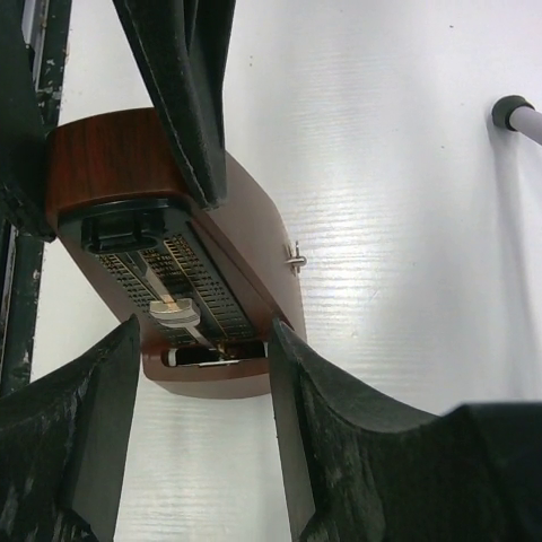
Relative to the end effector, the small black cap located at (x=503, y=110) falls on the right.
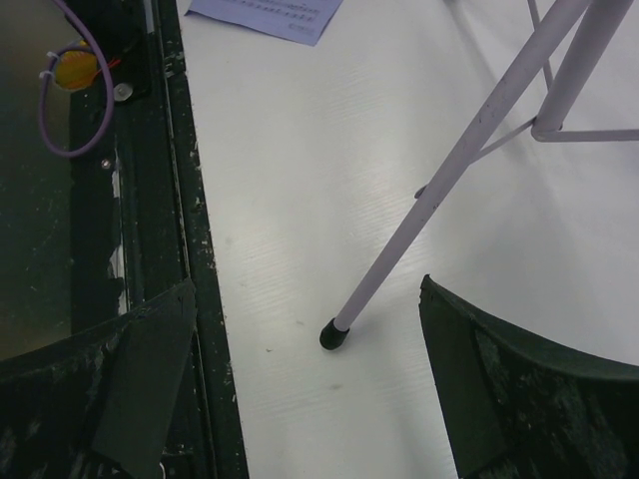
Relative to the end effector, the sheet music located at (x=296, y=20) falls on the left.
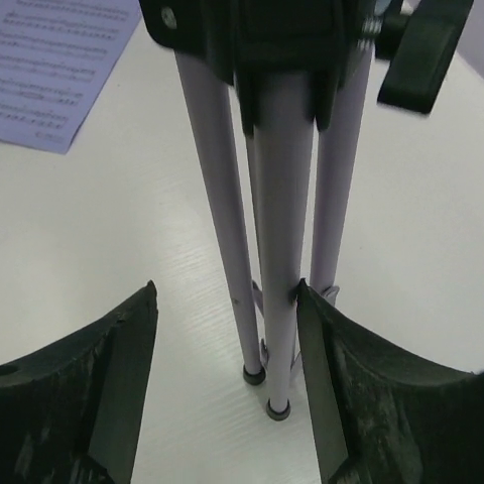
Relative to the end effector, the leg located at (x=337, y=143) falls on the right.
